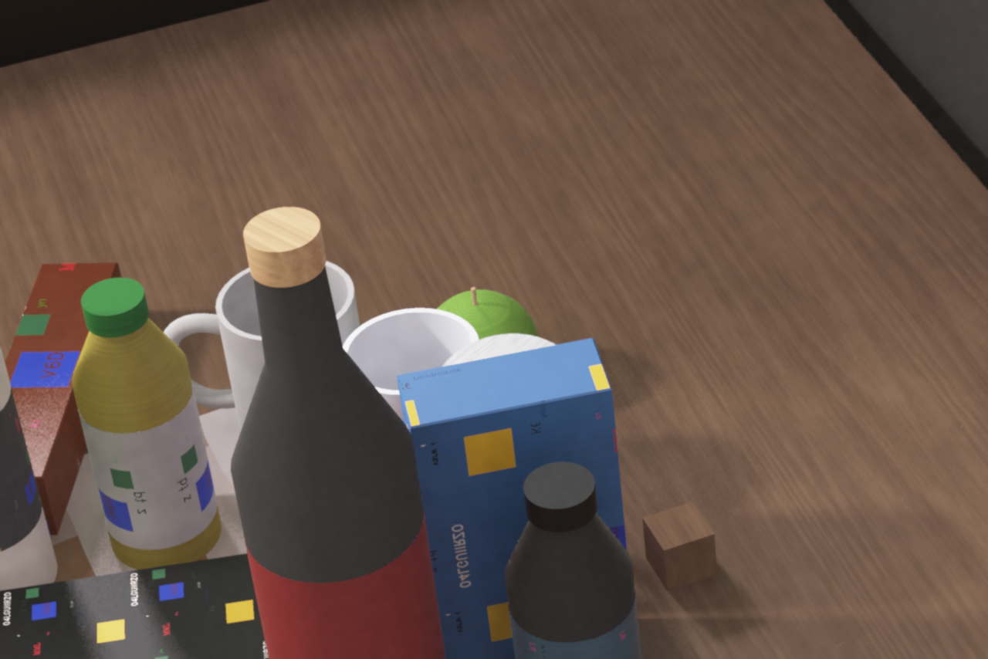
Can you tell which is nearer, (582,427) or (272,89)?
(582,427)

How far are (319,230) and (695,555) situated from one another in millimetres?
335

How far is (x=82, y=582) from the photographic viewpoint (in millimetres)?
1335

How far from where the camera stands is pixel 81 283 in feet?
4.976

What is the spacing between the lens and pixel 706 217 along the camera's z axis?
62.07 inches

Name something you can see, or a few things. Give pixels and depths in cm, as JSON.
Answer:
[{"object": "box", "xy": [489, 465], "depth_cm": 120.4}, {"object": "cube", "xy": [680, 545], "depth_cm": 132.2}]

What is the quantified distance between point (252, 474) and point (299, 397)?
43 millimetres

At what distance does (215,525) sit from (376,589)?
0.853 ft

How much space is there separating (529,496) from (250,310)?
1.080 feet

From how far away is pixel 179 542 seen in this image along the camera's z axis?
1373 millimetres

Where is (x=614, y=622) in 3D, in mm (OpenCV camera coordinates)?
(51, 124, 1179)

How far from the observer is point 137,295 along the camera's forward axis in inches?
51.67

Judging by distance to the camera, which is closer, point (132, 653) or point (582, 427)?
point (582, 427)

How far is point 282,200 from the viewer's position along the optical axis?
5.356 ft

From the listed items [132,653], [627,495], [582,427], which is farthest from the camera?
[627,495]

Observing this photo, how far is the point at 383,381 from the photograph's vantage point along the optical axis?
4.584 feet

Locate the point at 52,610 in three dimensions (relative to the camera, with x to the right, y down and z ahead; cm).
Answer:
(-21.0, 13.3, 132.1)

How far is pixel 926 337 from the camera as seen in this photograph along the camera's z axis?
57.90 inches
